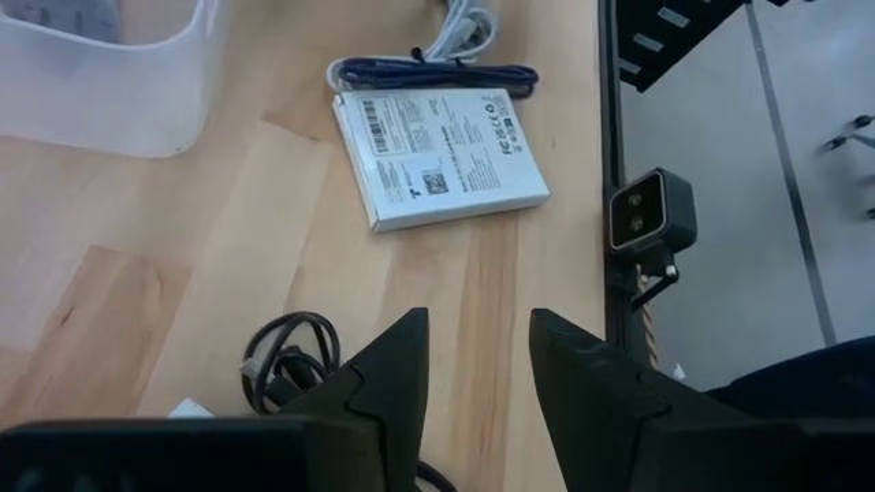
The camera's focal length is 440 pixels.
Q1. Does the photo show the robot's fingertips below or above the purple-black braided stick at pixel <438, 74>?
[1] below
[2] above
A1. [1] below

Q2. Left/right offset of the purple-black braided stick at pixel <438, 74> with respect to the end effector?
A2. left: 1.3 centimeters

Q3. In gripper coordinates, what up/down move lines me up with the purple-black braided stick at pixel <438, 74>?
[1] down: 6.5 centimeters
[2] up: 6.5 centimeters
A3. [2] up: 6.5 centimeters

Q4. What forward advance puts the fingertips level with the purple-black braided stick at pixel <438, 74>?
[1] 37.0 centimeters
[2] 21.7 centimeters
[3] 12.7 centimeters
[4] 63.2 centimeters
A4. [2] 21.7 centimeters

